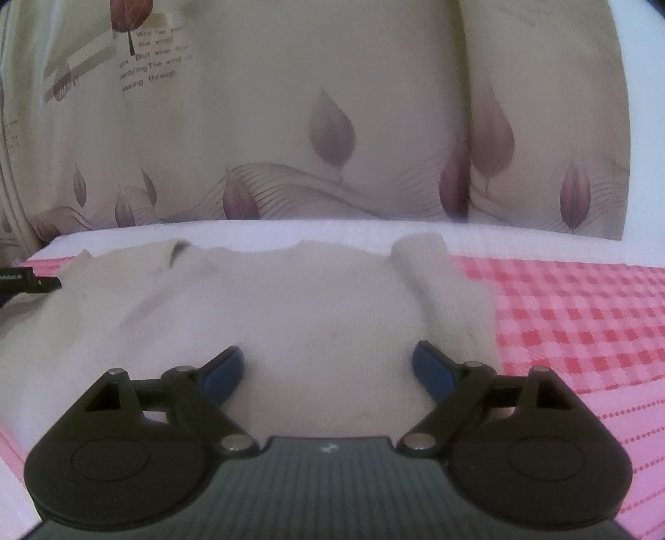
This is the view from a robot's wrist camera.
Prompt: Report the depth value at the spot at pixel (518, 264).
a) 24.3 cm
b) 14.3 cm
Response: a)

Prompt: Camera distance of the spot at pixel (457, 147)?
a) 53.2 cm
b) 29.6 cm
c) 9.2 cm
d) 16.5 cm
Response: b)

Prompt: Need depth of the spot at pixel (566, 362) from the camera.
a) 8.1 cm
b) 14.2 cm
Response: b)

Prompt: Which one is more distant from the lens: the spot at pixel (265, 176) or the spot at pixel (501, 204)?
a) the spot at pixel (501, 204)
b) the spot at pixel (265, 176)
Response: b)

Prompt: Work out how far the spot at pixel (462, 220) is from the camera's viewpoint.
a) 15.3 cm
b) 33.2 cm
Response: b)

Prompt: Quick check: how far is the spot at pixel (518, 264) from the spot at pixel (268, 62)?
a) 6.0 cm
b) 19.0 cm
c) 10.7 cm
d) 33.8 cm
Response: d)

